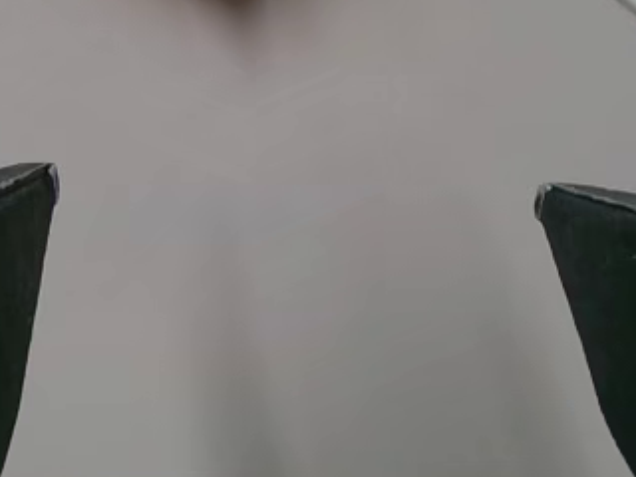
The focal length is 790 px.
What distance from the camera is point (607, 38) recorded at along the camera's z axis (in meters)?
0.296

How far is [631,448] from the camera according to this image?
89mm

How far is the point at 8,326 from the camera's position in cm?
8.2

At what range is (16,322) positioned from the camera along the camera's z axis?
3.33 inches

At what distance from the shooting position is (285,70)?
26.4 cm
